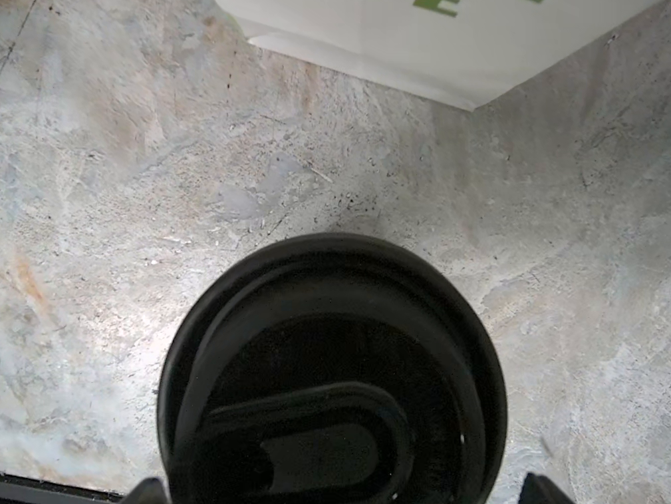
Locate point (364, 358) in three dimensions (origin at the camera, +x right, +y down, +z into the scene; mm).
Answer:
(7, 22, 99)

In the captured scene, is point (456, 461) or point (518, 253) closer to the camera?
point (456, 461)

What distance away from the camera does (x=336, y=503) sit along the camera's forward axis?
10.2 cm

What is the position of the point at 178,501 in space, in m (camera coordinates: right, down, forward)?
(-0.034, 0.051, 0.099)

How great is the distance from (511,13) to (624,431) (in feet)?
0.707

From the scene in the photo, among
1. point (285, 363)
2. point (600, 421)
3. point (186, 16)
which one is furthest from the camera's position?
point (600, 421)

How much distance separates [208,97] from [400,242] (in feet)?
0.364

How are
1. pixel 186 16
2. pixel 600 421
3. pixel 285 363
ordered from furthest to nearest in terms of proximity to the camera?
pixel 600 421 → pixel 186 16 → pixel 285 363

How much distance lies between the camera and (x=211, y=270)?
22.1 cm

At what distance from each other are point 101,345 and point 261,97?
5.49 inches

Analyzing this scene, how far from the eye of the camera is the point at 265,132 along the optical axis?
8.33 inches

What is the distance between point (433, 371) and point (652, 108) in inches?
7.45

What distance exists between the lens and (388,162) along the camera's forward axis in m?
0.213

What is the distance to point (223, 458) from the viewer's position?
9.9cm

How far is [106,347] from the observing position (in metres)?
0.226

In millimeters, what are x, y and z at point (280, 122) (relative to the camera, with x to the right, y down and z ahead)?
(-25, -57, 211)

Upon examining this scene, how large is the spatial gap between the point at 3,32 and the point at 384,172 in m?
0.185

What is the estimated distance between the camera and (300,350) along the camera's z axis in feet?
0.323

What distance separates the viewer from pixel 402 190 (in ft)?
0.703

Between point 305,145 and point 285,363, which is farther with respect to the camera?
point 305,145

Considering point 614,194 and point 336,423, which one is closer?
point 336,423

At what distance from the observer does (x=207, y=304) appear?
10.9 cm
